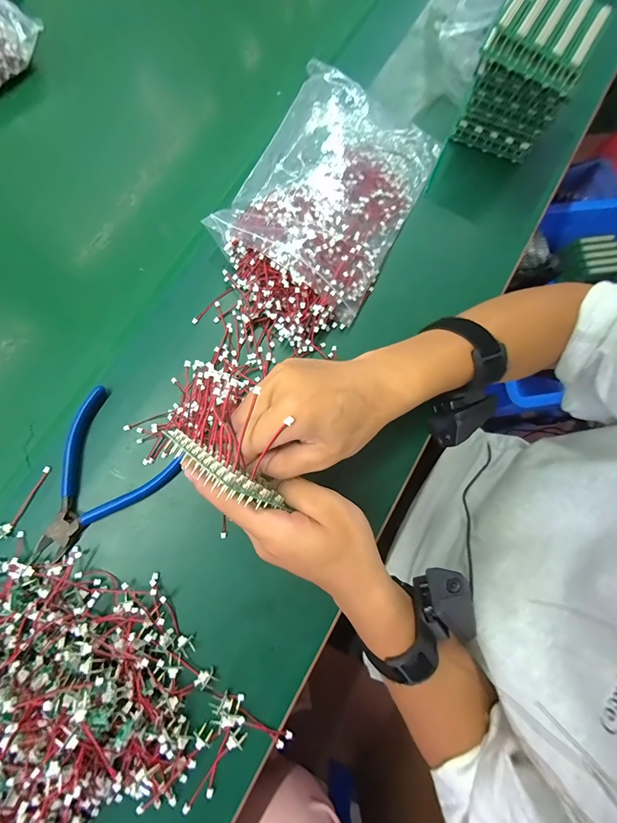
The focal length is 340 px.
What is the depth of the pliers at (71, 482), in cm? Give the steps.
Opposite edges: (102, 386), (34, 559)
Real size across the line of sight ≈ 16.1 cm
Size in pixels = √((102 − 34)² + (559 − 386)²) = 186 px
Distance from the camera = focal length × real size ÷ size in pixels = 340 × 16.1 ÷ 186 = 29.4 cm
